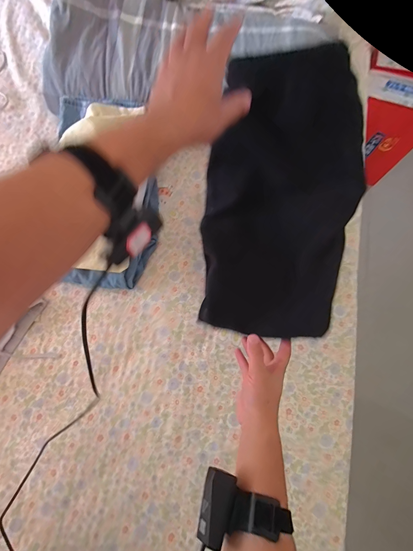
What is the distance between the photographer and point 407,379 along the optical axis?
159.7 centimetres

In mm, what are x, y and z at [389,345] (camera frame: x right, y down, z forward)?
(1214, 464, 1810)

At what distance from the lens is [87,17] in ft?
2.280

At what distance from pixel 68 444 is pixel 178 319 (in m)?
0.357

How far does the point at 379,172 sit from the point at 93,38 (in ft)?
3.911

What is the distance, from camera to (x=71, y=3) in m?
0.679

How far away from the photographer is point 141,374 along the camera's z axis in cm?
63.9

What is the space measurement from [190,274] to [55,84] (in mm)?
595

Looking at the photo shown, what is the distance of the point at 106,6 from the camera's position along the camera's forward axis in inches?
27.90

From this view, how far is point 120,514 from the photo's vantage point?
0.567 m

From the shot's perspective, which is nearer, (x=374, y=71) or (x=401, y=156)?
(x=374, y=71)

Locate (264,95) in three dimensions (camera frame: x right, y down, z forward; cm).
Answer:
(8.9, -27.5, 41.7)

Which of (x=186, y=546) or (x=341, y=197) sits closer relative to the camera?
(x=341, y=197)

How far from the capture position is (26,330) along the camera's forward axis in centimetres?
65.1

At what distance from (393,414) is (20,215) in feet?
6.590

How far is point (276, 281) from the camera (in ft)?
1.512

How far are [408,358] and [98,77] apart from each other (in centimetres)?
205.7

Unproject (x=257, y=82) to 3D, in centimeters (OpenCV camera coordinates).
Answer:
(7.8, -29.1, 41.4)

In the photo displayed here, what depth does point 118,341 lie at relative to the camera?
0.653 metres

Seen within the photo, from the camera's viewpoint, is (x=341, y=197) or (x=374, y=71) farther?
(x=374, y=71)

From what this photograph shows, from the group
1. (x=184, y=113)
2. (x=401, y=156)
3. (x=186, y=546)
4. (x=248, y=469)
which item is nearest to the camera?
(x=184, y=113)

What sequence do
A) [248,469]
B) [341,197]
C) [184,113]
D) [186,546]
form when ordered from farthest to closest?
[186,546]
[341,197]
[248,469]
[184,113]

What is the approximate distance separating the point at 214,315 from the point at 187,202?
1.228ft
